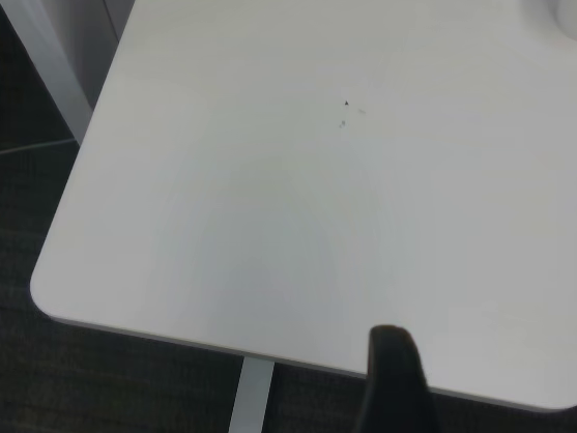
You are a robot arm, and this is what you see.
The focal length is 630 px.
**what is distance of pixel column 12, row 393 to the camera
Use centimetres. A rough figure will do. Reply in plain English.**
Depth: 141 cm.

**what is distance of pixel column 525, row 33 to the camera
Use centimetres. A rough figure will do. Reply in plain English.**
Depth: 59 cm.

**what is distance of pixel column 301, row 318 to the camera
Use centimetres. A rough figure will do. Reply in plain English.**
Depth: 48 cm.

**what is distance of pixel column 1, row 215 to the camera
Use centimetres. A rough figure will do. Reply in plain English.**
Depth: 160 cm.

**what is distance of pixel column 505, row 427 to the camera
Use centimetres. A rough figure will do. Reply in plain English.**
Depth: 132 cm.

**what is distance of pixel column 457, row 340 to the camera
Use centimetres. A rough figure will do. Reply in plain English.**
Depth: 47 cm.

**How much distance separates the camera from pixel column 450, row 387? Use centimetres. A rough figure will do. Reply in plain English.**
It's about 46 cm away.

